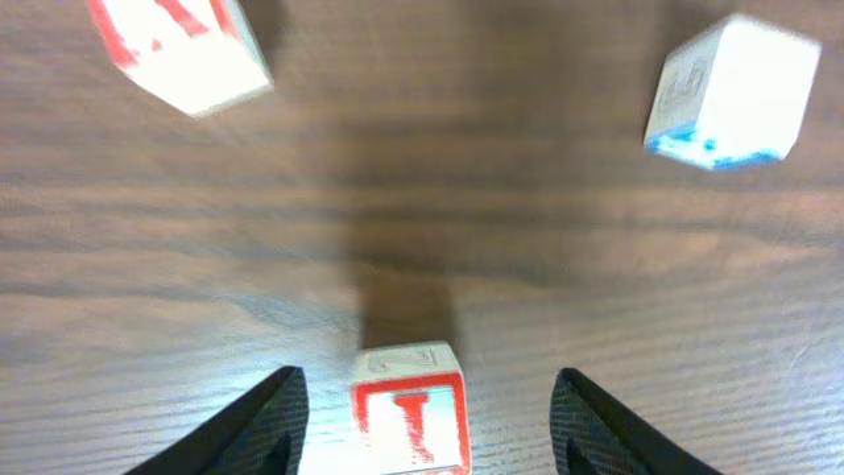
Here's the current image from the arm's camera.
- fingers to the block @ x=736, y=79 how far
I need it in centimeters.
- ~12 cm.
